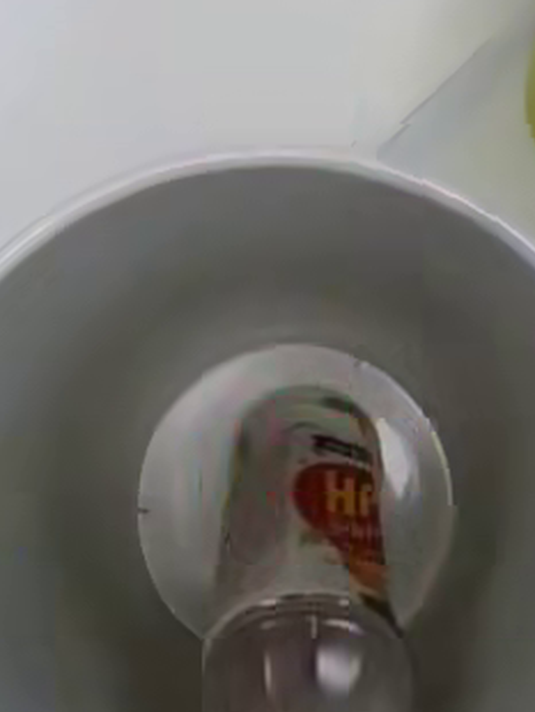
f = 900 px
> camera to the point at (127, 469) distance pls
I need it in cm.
41 centimeters
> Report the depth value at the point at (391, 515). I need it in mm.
421 millimeters
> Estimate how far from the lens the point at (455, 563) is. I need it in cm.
39 centimeters
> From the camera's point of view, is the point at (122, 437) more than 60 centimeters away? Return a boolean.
false
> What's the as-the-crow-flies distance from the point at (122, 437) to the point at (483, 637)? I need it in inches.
7 inches
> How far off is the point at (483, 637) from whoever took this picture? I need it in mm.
340 millimeters
